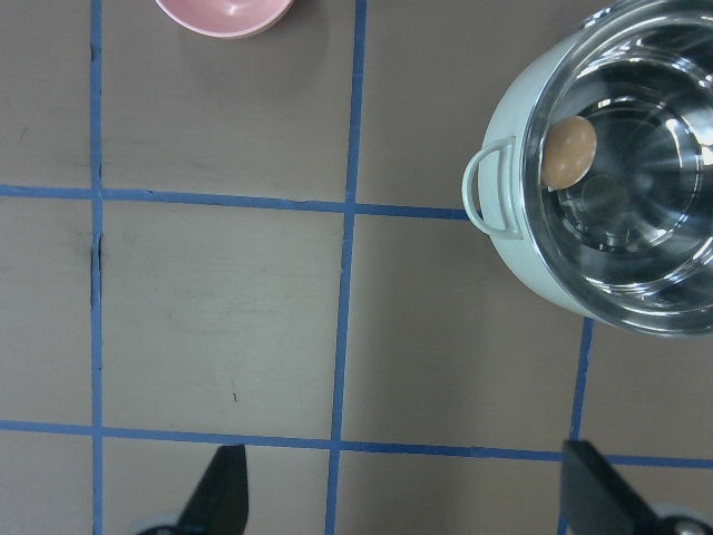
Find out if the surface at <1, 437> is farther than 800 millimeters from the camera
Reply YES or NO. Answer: NO
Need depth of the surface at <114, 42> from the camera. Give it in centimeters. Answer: 47.0 centimeters from the camera.
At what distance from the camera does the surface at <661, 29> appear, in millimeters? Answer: Around 370 millimeters.
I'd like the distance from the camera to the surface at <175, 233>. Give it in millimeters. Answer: Close to 494 millimeters.
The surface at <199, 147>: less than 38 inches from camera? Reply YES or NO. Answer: YES
